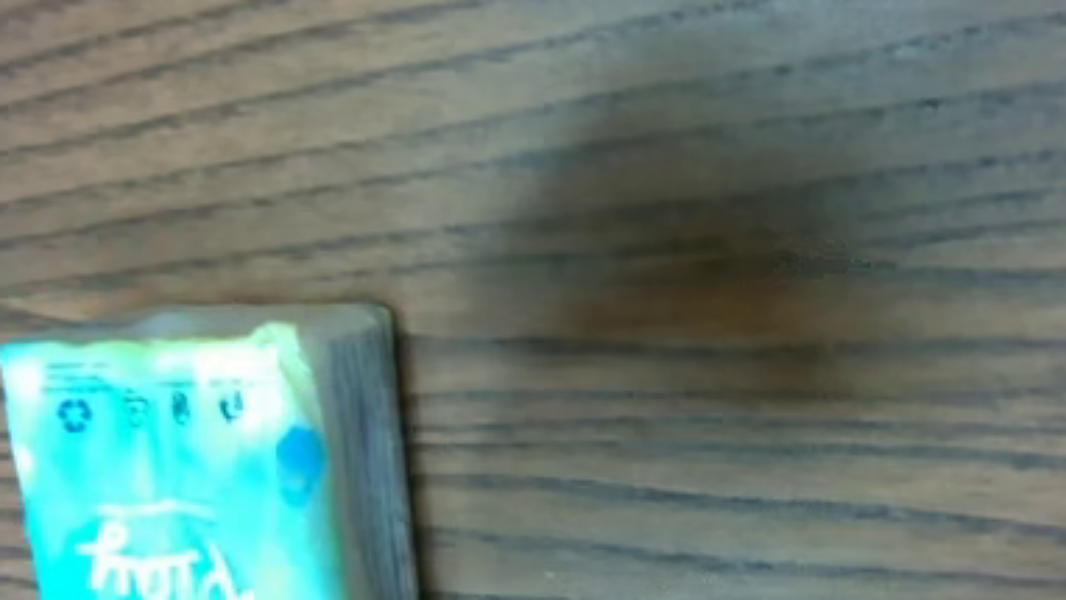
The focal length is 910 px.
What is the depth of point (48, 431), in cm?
12.0
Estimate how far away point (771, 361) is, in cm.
12.8
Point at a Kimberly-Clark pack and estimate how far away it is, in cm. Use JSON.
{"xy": [205, 425], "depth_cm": 11.4}
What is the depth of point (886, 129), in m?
0.120
